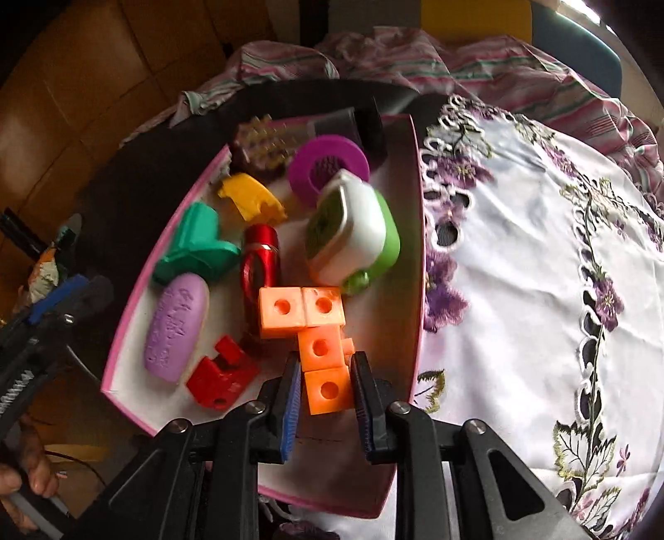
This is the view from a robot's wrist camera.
1. What's the camera's distance to the spot at 321,403?
A. 10.4 cm
B. 16.3 cm
A.
2. At what distance from the camera does the pink tray near 419,233 appear?
A. 8.1 cm
B. 4.9 cm
C. 2.9 cm
D. 13.6 cm
D.
3. i need the depth for the spot at 143,343
A. 10.0 cm
B. 16.0 cm
B.
4. the depth at the spot at 431,322?
A. 13.9 cm
B. 8.7 cm
C. 22.0 cm
A.
5. Work out whether the spot at 494,341 or the spot at 290,178 is the more distant one.
A. the spot at 290,178
B. the spot at 494,341
A.
6. Find the distance between the spot at 171,320 and the camera.
A. 32.9 cm
B. 13.7 cm
C. 21.2 cm
B.
7. How much distance separates the camera from the spot at 428,365?
A. 18.5 cm
B. 8.8 cm
C. 12.8 cm
D. 6.1 cm
C.
